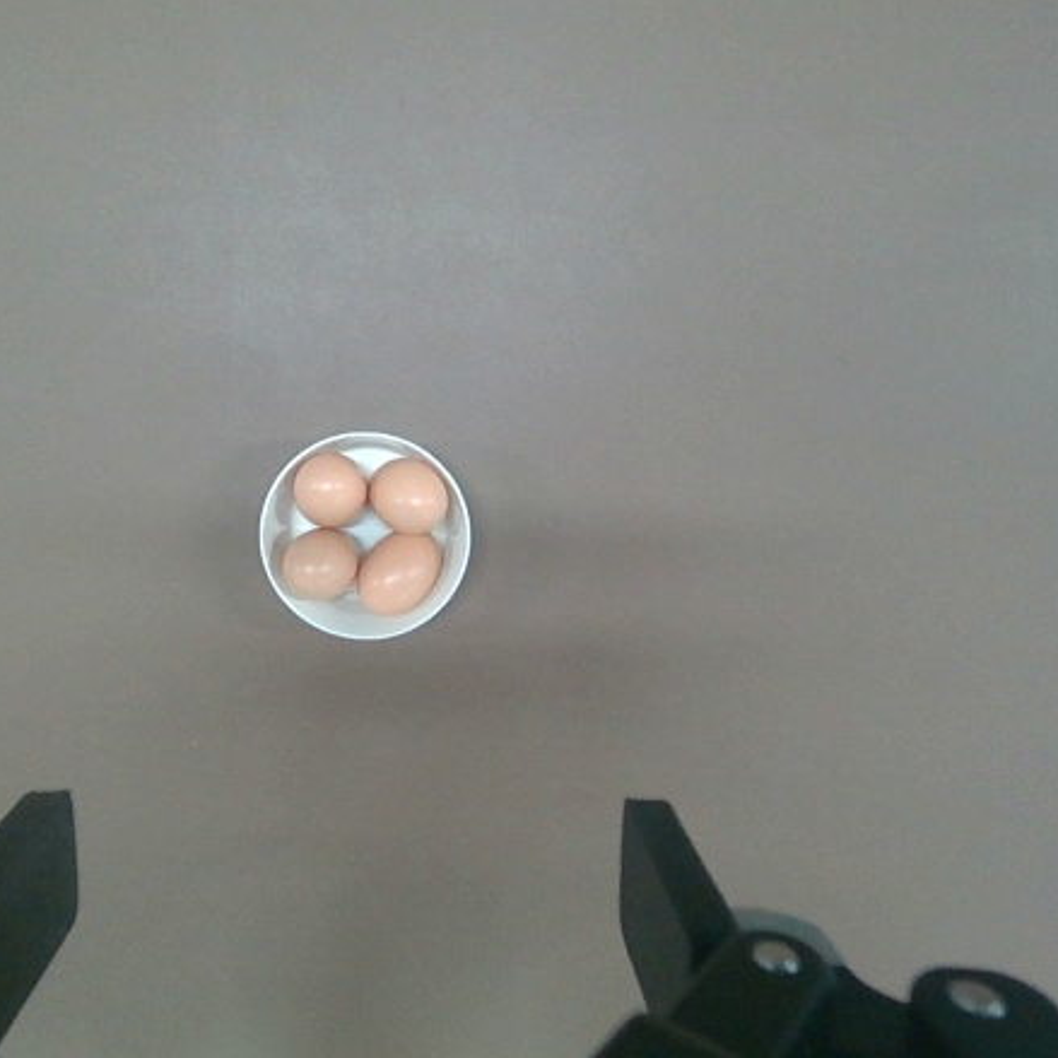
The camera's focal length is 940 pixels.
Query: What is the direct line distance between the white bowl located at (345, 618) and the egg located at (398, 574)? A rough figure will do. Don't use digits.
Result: forty-one millimetres
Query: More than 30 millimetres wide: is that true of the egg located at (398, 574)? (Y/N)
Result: Y
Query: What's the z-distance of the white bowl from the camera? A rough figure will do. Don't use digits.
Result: five hundred thirty-seven millimetres
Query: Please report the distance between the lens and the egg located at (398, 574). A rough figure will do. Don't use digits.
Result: five hundred twenty-nine millimetres
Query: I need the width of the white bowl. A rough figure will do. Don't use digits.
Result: one hundred twenty millimetres
